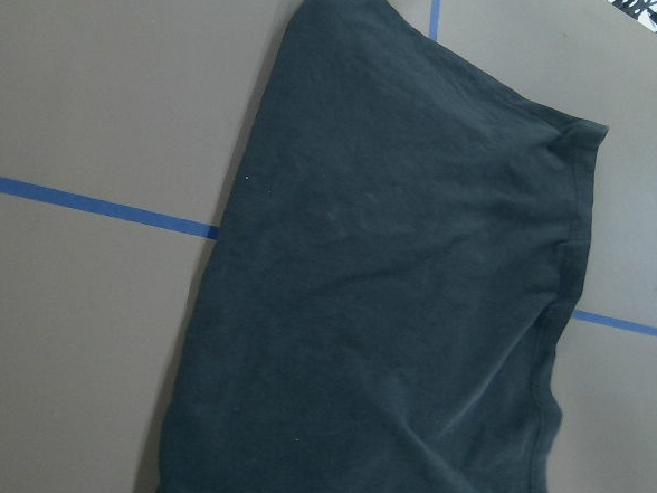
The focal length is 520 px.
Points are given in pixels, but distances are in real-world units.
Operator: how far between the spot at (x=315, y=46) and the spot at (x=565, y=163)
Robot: 310 mm
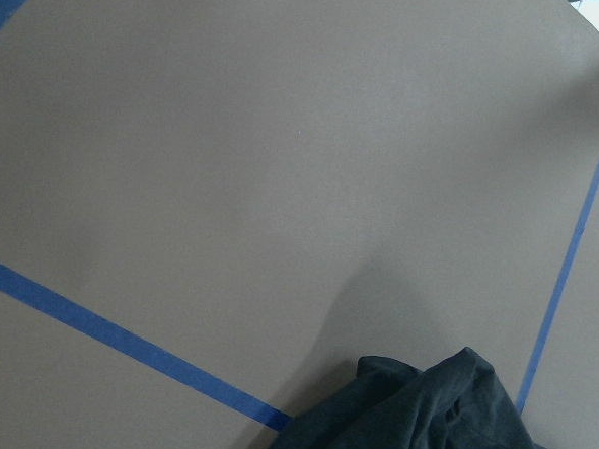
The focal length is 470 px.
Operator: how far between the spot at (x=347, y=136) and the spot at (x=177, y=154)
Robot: 105 mm
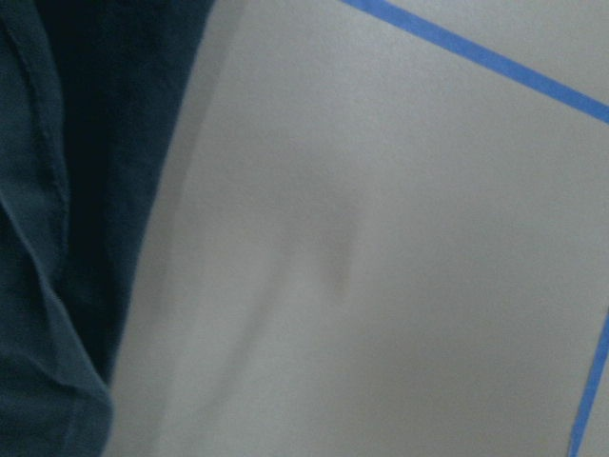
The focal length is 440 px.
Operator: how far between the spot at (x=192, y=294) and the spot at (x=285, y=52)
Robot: 132 mm
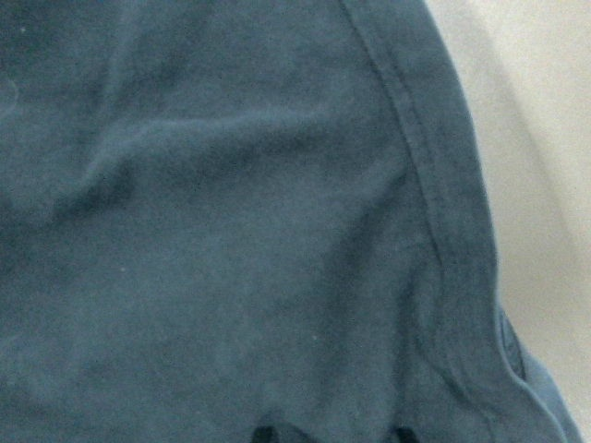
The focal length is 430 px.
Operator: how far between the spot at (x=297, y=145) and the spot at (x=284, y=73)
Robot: 24 mm
